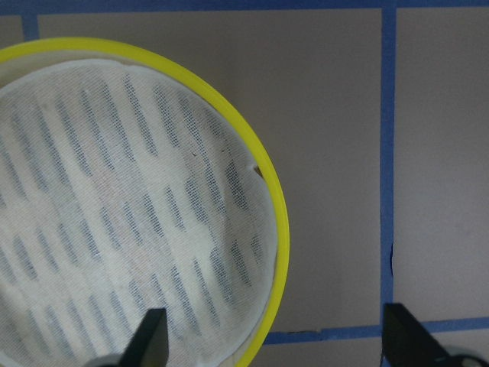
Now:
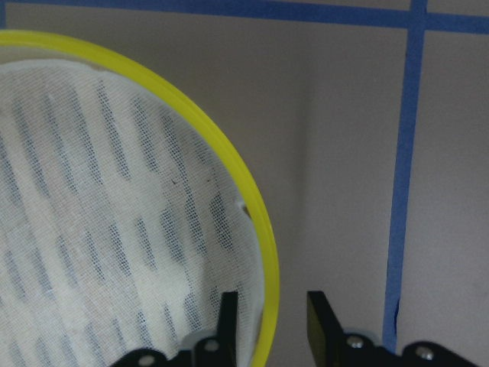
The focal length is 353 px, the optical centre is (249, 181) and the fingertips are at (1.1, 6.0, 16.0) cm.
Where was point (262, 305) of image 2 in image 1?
[276, 249]
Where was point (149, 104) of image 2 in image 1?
[169, 90]
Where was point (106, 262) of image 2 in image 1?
[143, 226]
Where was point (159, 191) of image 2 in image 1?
[182, 163]
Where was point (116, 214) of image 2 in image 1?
[148, 185]
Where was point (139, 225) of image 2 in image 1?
[168, 193]
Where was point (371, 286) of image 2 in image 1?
[368, 234]
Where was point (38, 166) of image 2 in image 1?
[80, 150]
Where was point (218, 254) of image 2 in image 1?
[236, 212]
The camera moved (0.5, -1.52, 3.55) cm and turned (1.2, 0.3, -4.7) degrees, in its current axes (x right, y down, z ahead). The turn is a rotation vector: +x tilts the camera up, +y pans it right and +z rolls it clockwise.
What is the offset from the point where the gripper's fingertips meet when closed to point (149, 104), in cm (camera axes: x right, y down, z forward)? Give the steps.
Same point in image 1: (169, 90)
Lens distortion: small
With the camera's turn undone = (169, 90) rotated by (-1.2, -0.3, 4.7) degrees = (175, 91)
Shift in x = 175 - 149 = 26 px
Pixels from centre = 175 - 249 = -74 px
Depth = (focal length * move right - pixels from centre * move ahead) / shift = (353 * 0.5 - (-74) * 3.55) / 26 = (176.5 - (-262.7)) / 26 = 439.2 / 26 = 16.9 cm
Right of the camera = (x - centre x) * depth / focal length = (149 - 249) * 16.9 / 353 = -4.8 cm
Down from the camera = (y - centre y) * depth / focal length = (104 - 181) * 16.9 / 353 = -3.7 cm
Offset = (right, down, depth) - fingertips = (-4.8, -3.7, 16.9) - (1.1, 6.0, 16.0) = (-5.9, -9.7, 0.9) cm
Between the fingers? no
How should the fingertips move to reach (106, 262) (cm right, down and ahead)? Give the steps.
Same point in image 1: (143, 226)
Lens distortion: small
With the camera's turn undone = (143, 226) rotated by (-1.2, -0.3, 4.7) degrees = (137, 225)
Shift in y = 225 - 262 = -37 px
Pixels from centre = 225 - 181 = 44 px
Depth = (focal length * move down - pixels from centre * move ahead) / shift = (353 * (-1.52) - 44 * 3.55) / (-37) = (-536.56 - 156.2) / (-37) = -692.76 / (-37) = 18.7 cm
Right of the camera = (x - centre x) * depth / focal length = (106 - 249) * 18.7 / 353 = -7.6 cm
Down from the camera = (y - centre y) * depth / focal length = (262 - 181) * 18.7 / 353 = 4.3 cm
Offset = (right, down, depth) - fingertips = (-7.6, 4.3, 18.7) - (1.1, 6.0, 16.0) = (-8.7, -1.7, 2.7) cm
Between the fingers? no
